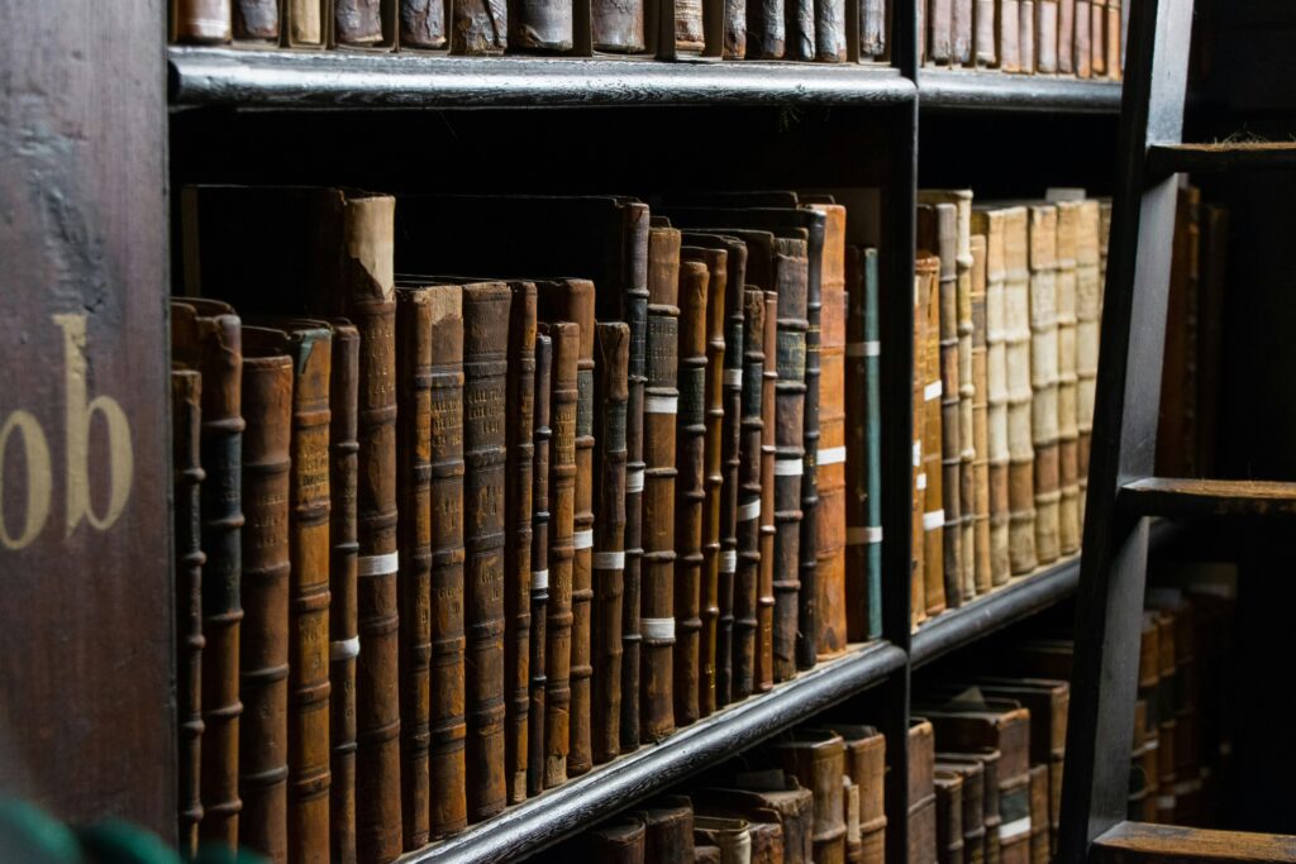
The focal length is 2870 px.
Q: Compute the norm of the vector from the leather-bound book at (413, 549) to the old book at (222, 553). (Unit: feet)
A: 0.7
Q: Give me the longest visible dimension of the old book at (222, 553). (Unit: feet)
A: 1.0
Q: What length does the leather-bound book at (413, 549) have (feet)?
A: 1.2
